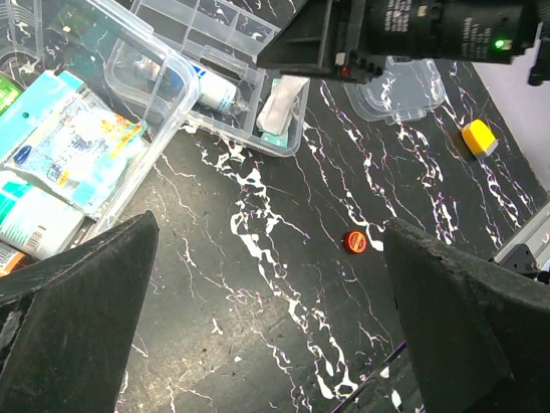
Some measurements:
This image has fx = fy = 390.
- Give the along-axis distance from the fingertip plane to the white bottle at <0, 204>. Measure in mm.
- Around 73 millimeters.
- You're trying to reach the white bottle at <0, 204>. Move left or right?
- Left.
